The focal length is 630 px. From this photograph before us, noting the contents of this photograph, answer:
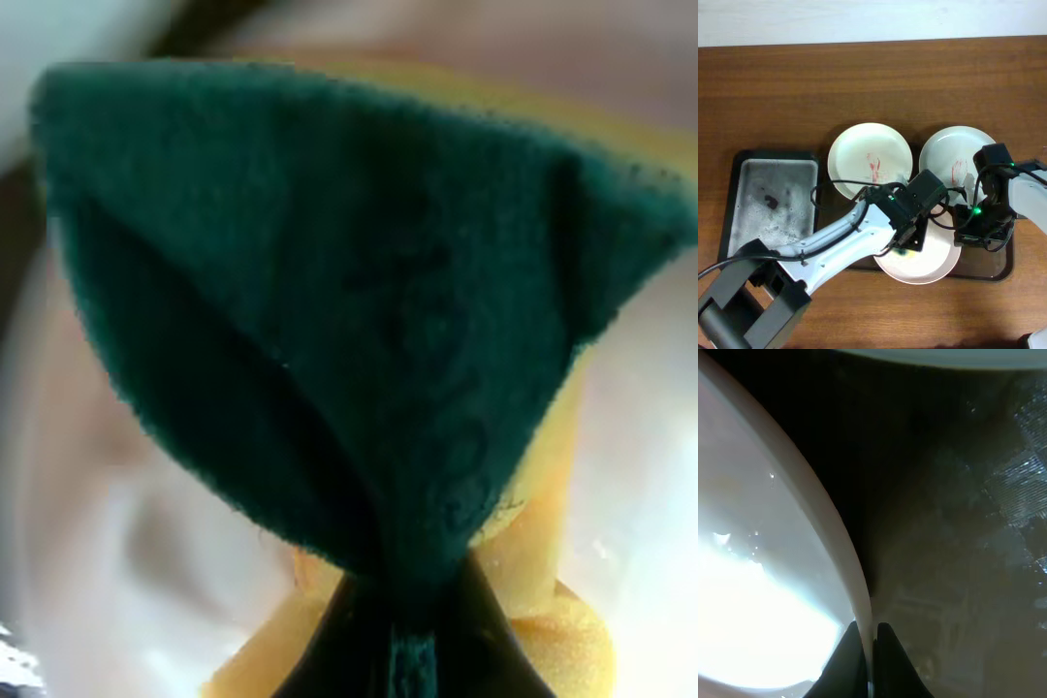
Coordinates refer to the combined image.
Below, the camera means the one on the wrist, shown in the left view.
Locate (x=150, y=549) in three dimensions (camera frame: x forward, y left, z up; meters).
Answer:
(0.138, 0.041, -0.042)

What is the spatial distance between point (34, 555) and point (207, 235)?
0.301 feet

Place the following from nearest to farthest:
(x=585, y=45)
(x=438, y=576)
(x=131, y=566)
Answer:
(x=438, y=576) < (x=585, y=45) < (x=131, y=566)

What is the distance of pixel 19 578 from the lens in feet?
0.471

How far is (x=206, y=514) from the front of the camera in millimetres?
134

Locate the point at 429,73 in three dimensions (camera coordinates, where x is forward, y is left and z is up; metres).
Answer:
(0.110, -0.014, 0.049)

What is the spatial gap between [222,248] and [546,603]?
0.093 meters

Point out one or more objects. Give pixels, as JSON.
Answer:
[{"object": "folded green-and-yellow sponge", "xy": [380, 332]}]

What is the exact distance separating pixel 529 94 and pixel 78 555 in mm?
128

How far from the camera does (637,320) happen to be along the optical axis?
116 mm

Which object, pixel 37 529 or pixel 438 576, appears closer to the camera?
pixel 438 576

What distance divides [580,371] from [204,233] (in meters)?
0.074

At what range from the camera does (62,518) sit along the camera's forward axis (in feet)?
0.448

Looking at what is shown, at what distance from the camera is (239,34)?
0.368 feet

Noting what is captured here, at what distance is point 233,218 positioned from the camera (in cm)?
9.0

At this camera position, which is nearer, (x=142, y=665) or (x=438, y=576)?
(x=438, y=576)

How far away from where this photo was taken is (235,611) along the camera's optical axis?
0.454 feet

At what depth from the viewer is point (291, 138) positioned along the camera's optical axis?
0.300 ft
